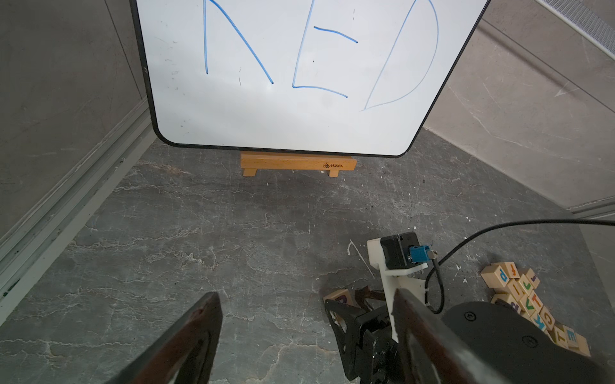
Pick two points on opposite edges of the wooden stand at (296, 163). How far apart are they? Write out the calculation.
True size ≈ 18.9 cm
Edges: (240, 163), (355, 165)
Size in pixels = √((355 − 240)² + (165 − 163)²) = 115 px
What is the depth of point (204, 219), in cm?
30.5
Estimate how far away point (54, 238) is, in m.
0.252
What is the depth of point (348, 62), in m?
0.283
